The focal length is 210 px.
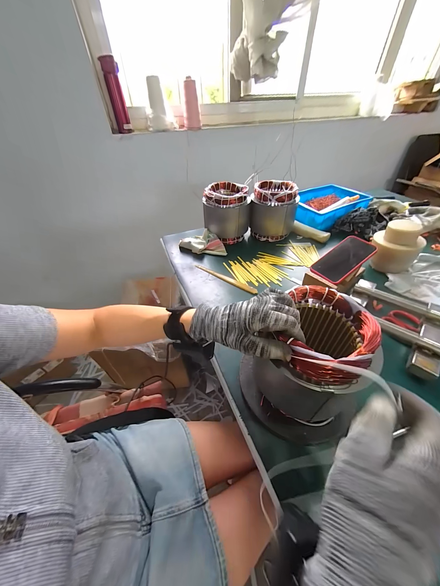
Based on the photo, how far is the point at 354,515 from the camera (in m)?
0.126

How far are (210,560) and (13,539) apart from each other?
0.335m

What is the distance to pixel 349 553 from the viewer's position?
0.385 ft

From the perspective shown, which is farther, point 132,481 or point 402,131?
point 402,131

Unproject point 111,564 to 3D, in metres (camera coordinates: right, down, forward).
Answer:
(-0.140, 0.352, 0.269)

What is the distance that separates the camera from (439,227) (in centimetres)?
71.0

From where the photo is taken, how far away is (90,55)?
0.730 m

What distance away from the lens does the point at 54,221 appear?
1802 millimetres

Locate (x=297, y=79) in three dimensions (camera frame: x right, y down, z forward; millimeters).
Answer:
(368, -1020, 994)

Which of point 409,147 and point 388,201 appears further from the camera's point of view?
point 409,147

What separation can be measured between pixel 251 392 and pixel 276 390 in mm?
42

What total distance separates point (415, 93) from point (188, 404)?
7.027ft

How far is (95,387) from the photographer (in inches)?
21.09

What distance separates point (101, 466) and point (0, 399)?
7.61 inches

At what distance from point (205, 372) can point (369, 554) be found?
104.6 centimetres

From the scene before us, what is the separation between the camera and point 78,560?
23.3 cm

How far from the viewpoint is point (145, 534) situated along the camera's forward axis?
351 mm

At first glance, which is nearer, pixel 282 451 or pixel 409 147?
pixel 282 451

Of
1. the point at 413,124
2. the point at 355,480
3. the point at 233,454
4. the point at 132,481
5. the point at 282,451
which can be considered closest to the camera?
the point at 355,480

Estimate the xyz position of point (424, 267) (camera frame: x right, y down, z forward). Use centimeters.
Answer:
(57.6, -7.1, 58.6)

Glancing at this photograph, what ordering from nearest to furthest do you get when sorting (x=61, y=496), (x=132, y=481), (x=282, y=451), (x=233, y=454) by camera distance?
(x=61, y=496) → (x=282, y=451) → (x=132, y=481) → (x=233, y=454)

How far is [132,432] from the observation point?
45.9 cm

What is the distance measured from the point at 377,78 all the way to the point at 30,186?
245.4cm
